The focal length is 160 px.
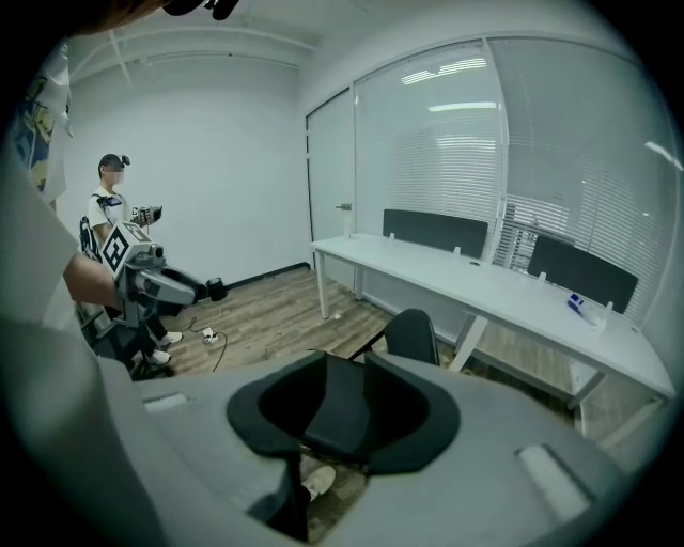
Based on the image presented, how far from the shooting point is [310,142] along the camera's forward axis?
1871 millimetres

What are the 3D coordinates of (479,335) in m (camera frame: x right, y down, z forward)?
(0.539, 0.253, 0.497)

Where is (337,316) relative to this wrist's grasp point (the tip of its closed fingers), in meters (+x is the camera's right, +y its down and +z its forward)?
(-0.048, 0.398, 1.474)

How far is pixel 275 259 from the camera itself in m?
2.37

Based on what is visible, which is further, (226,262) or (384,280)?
(226,262)

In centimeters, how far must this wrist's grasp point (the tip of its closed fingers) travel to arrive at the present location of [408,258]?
89.8

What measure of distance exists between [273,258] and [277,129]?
188.7cm

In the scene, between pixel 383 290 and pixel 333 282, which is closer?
pixel 383 290

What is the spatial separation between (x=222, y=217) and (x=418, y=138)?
2250 millimetres

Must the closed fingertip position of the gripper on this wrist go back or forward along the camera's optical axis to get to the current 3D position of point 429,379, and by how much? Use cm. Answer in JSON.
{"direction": "back", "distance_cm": 4.2}

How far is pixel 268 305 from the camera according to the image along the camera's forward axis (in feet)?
5.75

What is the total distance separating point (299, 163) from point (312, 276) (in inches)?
67.66

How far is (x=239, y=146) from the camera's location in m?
1.52

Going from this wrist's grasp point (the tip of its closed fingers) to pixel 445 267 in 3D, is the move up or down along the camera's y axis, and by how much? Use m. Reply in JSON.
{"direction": "up", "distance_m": 0.076}

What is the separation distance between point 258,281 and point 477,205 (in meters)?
2.67

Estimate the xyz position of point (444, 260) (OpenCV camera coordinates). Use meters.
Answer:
(0.604, -0.071, 0.864)

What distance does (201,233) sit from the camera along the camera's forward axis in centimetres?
159.8

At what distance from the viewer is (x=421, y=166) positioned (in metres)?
0.98

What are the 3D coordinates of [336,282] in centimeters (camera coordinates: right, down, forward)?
(-9.2, 14.9, 224.6)

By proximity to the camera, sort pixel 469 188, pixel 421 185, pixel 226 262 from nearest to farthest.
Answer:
pixel 469 188, pixel 421 185, pixel 226 262

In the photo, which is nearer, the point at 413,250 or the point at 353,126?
the point at 413,250

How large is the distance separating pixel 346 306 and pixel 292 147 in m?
2.32

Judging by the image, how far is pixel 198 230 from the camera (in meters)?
1.56

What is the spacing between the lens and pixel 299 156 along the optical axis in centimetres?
203.8

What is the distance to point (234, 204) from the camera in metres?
1.75

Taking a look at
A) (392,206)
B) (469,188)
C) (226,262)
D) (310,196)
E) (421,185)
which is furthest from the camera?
(310,196)

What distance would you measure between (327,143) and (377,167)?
0.89m
